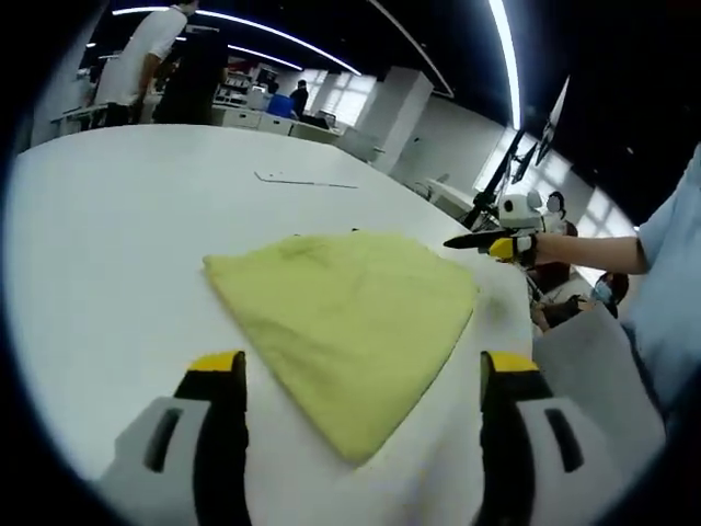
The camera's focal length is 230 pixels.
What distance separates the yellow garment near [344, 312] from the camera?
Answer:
Approx. 21.1 centimeters
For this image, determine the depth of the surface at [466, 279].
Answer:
Approx. 39.7 centimeters
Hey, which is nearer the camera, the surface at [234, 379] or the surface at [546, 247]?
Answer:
The surface at [234, 379]
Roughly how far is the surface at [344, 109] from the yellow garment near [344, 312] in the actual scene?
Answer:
Approx. 624.1 centimeters
